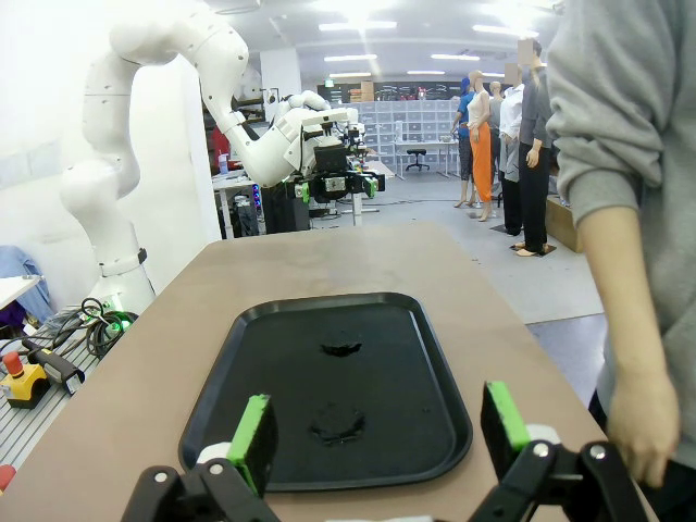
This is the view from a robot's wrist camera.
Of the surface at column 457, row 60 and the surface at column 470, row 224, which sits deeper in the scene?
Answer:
surface at column 457, row 60
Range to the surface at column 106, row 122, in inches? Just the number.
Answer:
25.2
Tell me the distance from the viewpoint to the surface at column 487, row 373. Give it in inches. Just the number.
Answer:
15.8
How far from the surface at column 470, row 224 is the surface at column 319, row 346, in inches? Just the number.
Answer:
150.8
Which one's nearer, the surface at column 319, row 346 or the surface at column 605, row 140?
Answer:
surface at column 605, row 140
